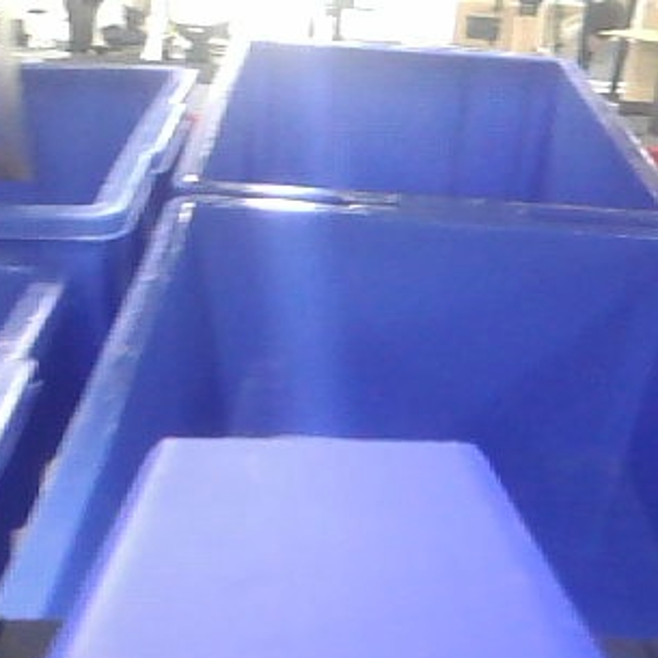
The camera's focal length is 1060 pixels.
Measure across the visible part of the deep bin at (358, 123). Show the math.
True span ≈ 33.9 cm
Edge pixels: (201, 113), (636, 143)
Apparent span = sqrt((636 - 201)^2 + (143 - 113)^2) = 436 px
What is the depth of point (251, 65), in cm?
103.8
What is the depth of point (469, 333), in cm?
71.3
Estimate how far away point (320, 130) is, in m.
1.111
